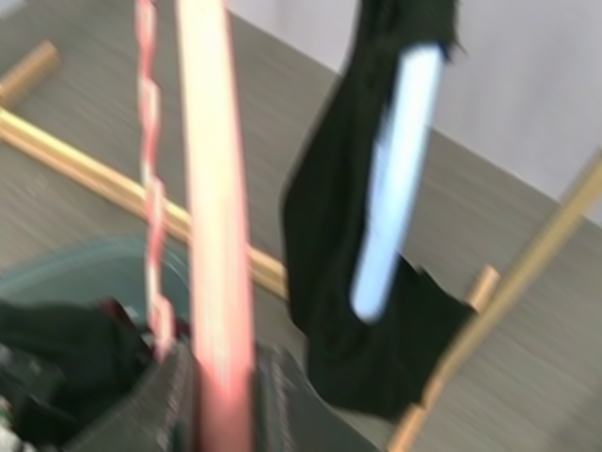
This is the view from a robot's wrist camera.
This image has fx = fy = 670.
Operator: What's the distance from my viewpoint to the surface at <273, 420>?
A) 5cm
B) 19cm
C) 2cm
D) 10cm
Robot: D
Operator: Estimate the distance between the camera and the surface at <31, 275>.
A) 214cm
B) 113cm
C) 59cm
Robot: C
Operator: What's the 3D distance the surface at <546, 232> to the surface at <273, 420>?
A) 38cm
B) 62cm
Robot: A
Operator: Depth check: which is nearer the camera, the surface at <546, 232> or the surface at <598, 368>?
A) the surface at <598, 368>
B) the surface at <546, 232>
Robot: B
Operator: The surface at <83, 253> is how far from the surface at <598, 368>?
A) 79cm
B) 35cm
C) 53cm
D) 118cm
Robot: C
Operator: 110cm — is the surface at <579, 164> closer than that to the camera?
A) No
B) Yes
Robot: B
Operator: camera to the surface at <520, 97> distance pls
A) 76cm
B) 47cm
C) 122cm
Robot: A
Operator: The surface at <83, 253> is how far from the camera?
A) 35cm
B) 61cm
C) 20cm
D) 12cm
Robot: B
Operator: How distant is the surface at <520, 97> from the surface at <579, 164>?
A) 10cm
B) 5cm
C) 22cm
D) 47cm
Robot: A
